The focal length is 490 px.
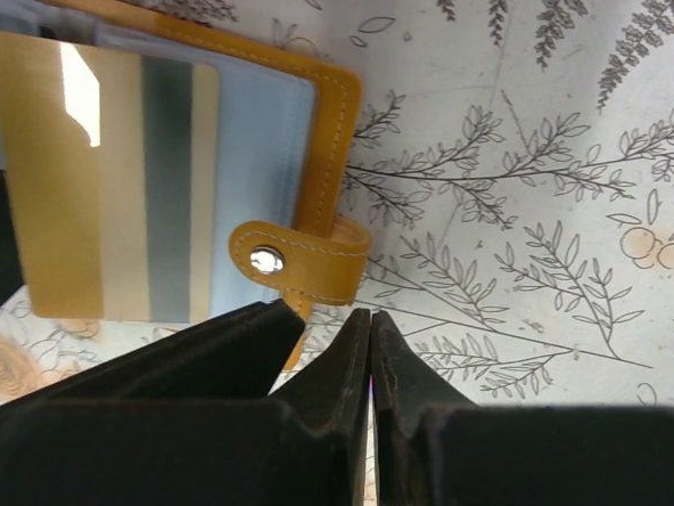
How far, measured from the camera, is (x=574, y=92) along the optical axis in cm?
11.9

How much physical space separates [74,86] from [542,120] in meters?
0.119

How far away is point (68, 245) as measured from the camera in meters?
0.152

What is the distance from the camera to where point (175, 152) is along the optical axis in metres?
0.140

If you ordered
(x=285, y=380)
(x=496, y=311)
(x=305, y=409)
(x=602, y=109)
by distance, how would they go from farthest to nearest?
(x=285, y=380)
(x=496, y=311)
(x=602, y=109)
(x=305, y=409)

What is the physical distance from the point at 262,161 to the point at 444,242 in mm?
57

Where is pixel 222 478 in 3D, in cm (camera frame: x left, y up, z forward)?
(0.7, -1.4, 3.1)

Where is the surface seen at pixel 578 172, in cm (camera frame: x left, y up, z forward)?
(-6.4, 2.1, 12.6)

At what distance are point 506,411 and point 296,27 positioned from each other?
0.398ft

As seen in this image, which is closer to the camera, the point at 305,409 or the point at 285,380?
the point at 305,409

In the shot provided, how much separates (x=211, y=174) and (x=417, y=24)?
2.71 inches

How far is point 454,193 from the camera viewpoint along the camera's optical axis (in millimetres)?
137

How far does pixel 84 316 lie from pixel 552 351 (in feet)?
0.496

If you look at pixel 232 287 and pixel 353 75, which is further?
pixel 232 287

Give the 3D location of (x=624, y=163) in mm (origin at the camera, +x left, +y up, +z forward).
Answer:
(-75, 23, 122)

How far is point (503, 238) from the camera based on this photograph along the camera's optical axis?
139 mm

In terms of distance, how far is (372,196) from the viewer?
0.473 feet

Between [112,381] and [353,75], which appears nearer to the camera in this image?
[112,381]

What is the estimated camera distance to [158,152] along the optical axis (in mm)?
139

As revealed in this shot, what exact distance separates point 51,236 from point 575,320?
0.517 feet

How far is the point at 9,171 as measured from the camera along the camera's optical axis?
13.8 centimetres

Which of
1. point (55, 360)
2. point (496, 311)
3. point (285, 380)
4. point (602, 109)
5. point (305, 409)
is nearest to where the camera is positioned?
point (305, 409)

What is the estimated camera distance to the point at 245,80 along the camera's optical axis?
0.131 meters
